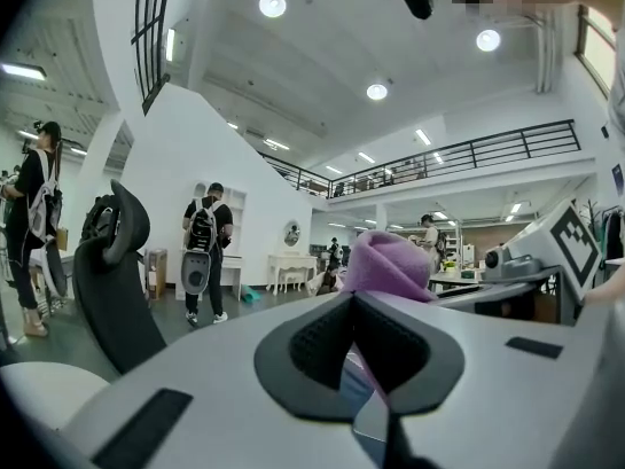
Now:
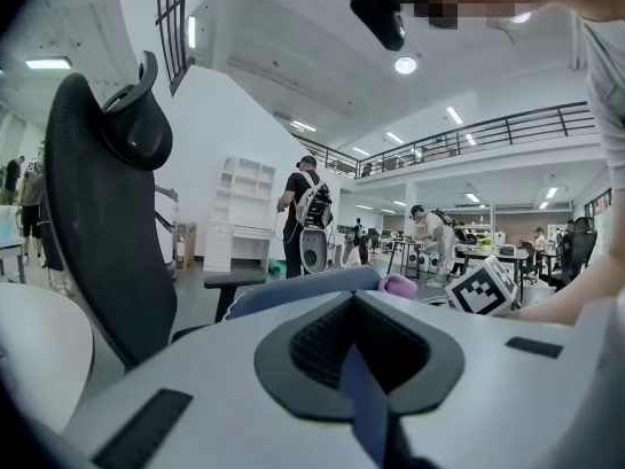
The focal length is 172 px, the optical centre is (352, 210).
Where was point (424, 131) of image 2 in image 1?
[395, 152]
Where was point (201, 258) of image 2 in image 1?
[172, 286]
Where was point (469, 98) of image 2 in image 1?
[437, 121]
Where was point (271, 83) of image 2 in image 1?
[245, 100]
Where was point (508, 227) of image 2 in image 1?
[476, 240]
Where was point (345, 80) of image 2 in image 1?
[319, 102]
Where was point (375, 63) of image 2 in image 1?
[349, 87]
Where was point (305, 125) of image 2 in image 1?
[278, 143]
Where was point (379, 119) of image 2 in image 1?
[351, 140]
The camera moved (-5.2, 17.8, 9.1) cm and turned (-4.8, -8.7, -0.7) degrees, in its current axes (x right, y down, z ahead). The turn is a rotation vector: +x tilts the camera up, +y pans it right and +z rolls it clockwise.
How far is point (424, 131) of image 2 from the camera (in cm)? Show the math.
Same point in image 1: (395, 152)
Lens distortion: too large to triangulate
Depth by eye ≈ 603.7 cm
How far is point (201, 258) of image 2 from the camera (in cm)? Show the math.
Same point in image 1: (172, 286)
Lens distortion: too large to triangulate
Depth by eye ≈ 208.7 cm
